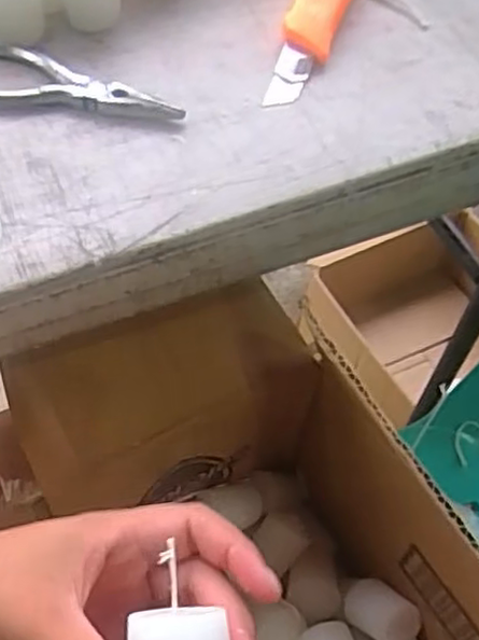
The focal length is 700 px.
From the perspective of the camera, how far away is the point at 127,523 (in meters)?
0.26

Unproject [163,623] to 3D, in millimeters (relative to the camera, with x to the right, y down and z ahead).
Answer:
(-25, 100, 220)

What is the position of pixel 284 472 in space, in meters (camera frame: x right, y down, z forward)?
(0.036, 0.127, 0.578)

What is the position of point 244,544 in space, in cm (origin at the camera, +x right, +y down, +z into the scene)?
(0.2, 8.2, 25.1)

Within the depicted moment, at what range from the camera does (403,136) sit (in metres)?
0.41

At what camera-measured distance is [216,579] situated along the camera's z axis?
0.25 meters

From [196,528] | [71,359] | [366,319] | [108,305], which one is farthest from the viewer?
[366,319]

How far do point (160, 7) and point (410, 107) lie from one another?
174 millimetres

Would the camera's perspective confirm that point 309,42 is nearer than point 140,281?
No

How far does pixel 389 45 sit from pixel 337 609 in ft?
1.21

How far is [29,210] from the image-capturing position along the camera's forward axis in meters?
0.37

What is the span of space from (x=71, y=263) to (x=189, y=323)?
12.1 centimetres

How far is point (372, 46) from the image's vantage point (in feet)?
1.49

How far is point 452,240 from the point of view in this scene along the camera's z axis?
0.79m

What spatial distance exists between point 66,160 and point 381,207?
6.77 inches

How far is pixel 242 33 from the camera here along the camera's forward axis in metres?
0.46

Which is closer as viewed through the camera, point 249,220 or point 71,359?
point 249,220

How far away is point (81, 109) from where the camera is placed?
40.9 cm

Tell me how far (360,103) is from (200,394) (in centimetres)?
19.0

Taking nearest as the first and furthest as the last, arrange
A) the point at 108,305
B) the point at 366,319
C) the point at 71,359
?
the point at 108,305 < the point at 71,359 < the point at 366,319

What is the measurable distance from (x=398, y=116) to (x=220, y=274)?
0.13 m

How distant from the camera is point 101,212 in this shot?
1.206 ft
